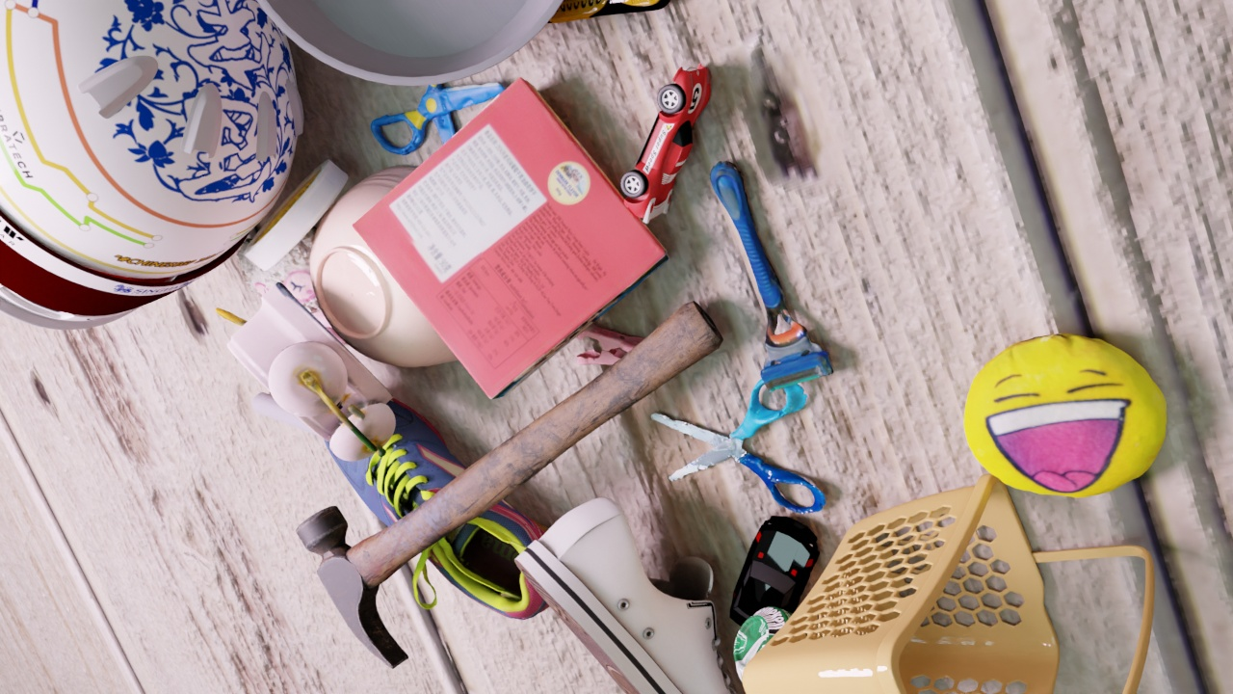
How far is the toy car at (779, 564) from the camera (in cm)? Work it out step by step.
Edge pixels: (786, 516), (739, 625)
Physical span ≈ 7.8 cm
Span in pixels = √((786 − 739)² + (625 − 516)²) = 119 px
Focal length ≈ 880 px
Distance = focal length × physical span ÷ span in pixels = 880 × 7.8 ÷ 119 = 57.7 cm
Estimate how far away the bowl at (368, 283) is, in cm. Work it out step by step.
Edge pixels: (370, 175), (413, 368)
Physical span ≈ 14.3 cm
Span in pixels = √((413 − 370)² + (368 − 175)²) = 198 px
Distance = focal length × physical span ÷ span in pixels = 880 × 14.3 ÷ 198 = 63.6 cm
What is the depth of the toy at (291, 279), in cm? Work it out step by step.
Edge pixels: (310, 232), (344, 343)
Physical span ≈ 9.5 cm
Span in pixels = √((344 − 310)² + (343 − 232)²) = 116 px
Distance = focal length × physical span ÷ span in pixels = 880 × 9.5 ÷ 116 = 72.1 cm
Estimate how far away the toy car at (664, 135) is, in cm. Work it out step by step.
Edge pixels: (701, 64), (638, 217)
Physical span ≈ 9.7 cm
Span in pixels = √((701 − 638)² + (217 − 64)²) = 165 px
Distance = focal length × physical span ÷ span in pixels = 880 × 9.7 ÷ 165 = 51.7 cm
